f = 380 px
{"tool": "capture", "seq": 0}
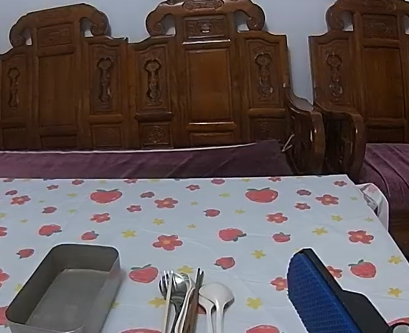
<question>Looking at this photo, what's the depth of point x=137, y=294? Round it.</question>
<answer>0.6 metres.</answer>
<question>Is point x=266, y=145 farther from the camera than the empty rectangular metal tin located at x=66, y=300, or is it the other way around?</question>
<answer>Point x=266, y=145.</answer>
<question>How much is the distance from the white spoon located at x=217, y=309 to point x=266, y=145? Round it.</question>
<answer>1.1 metres.</answer>
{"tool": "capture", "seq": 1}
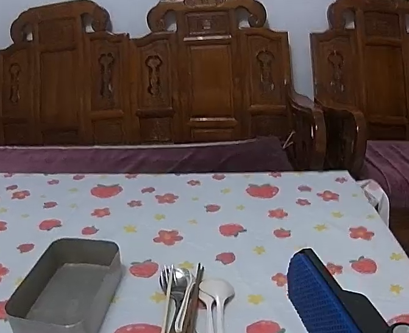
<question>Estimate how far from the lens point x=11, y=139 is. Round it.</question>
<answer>1.7 metres.</answer>
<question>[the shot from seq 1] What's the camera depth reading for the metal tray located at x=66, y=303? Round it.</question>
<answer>0.5 metres.</answer>
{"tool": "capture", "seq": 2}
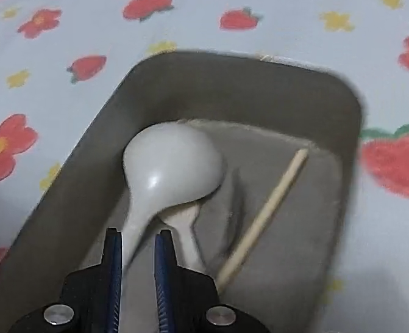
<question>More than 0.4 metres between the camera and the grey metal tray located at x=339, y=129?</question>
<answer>No.</answer>
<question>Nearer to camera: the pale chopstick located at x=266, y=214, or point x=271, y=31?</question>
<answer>The pale chopstick located at x=266, y=214.</answer>
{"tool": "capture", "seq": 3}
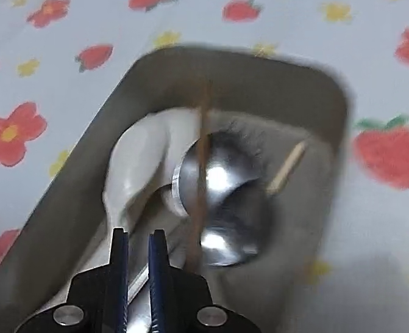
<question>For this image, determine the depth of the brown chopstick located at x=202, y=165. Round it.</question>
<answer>0.2 metres.</answer>
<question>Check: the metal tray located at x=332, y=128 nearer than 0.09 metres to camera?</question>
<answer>No.</answer>
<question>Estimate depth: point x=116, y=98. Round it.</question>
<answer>0.2 metres.</answer>
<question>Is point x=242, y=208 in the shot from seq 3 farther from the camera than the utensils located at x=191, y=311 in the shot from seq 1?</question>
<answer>No.</answer>
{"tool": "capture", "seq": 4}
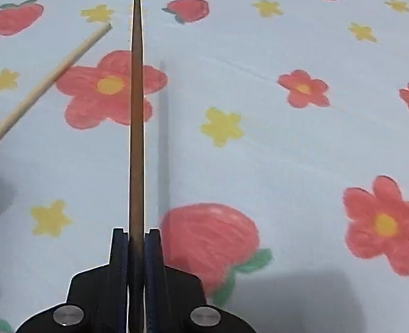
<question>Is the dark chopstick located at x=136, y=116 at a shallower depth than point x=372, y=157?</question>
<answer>Yes.</answer>
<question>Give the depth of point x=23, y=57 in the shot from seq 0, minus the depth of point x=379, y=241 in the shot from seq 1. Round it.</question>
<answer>1.0 metres.</answer>
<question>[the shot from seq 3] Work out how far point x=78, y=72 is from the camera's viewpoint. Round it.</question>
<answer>0.3 metres.</answer>
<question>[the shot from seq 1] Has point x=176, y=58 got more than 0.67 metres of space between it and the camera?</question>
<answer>Yes.</answer>
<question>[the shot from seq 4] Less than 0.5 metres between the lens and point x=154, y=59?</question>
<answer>Yes.</answer>
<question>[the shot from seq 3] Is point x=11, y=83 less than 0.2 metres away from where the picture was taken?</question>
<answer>No.</answer>
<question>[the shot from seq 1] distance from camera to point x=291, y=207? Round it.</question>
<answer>0.8 metres.</answer>
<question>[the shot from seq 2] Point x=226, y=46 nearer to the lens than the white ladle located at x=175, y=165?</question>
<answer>No.</answer>
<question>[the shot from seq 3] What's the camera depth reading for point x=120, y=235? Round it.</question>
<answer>0.1 metres.</answer>
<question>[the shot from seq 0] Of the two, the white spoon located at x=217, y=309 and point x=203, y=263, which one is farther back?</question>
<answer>Point x=203, y=263.</answer>
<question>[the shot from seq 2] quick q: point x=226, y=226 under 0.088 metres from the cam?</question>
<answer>No.</answer>
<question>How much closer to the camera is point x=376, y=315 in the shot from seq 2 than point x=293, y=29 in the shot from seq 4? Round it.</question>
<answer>0.1 metres.</answer>
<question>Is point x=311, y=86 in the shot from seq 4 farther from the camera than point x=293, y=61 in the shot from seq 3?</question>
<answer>Yes.</answer>
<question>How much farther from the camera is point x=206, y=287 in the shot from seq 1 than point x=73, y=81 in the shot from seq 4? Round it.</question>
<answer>0.3 metres.</answer>
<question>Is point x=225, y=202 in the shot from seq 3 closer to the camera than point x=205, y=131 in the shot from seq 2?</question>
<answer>Yes.</answer>
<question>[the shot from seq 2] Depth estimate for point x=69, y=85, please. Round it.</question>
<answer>0.3 metres.</answer>
